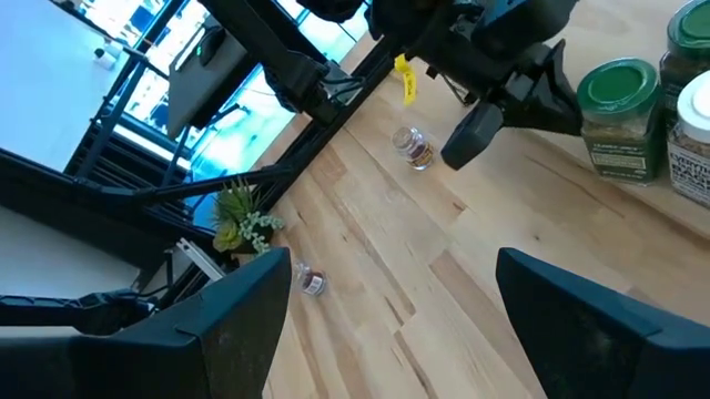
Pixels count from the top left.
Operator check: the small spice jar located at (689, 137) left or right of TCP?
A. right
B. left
A
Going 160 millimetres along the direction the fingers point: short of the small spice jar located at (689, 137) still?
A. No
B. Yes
A
